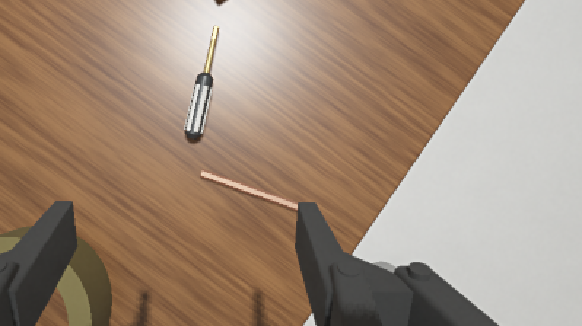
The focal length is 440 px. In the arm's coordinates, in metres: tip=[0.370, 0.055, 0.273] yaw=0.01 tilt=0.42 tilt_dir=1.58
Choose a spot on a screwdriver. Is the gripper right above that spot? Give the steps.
Screwdriver: at (202, 95)
Where the gripper would land: (206, 188)
Offset right in the image ~ -0.003 m
Offset up in the image ~ 0.064 m
Image right, in the arm's axes = (cos(yaw), sin(yaw)) = (cos(0.01), sin(0.01)) = (1.000, 0.010)
Image up, in the arm's axes = (-sin(yaw), cos(yaw)) = (-0.010, 1.000)
Move = offset right * image right + offset up * image up = -0.003 * (1.000, 0.010) + 0.064 * (-0.010, 1.000) = (-0.004, 0.064) m
Goal = tip + move = (0.370, 0.055) + (-0.004, 0.064) = (0.366, 0.119) m
Length of the move = sqrt((-0.004)**2 + 0.064**2) = 0.064 m
Lined up (within 0.02 m)? 0.064 >= 0.02, so no
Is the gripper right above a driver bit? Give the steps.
Driver bit: at (248, 189)
Where the gripper would land: (206, 188)
Offset right in the image ~ 0.029 m
Offset up in the image ~ -0.001 m
Image right, in the arm's axes = (cos(yaw), sin(yaw)) = (cos(0.01), sin(0.01)) = (1.000, 0.010)
Image up, in the arm's axes = (-sin(yaw), cos(yaw)) = (-0.010, 1.000)
Move = offset right * image right + offset up * image up = 0.029 * (1.000, 0.010) + (-0.001) * (-0.010, 1.000) = (0.029, -0.001) m
Goal = tip + move = (0.370, 0.055) + (0.029, -0.001) = (0.399, 0.054) m
Length of the move = sqrt(0.029**2 + (-0.001)**2) = 0.029 m
Lined up (within 0.02 m)? 0.029 >= 0.02, so no
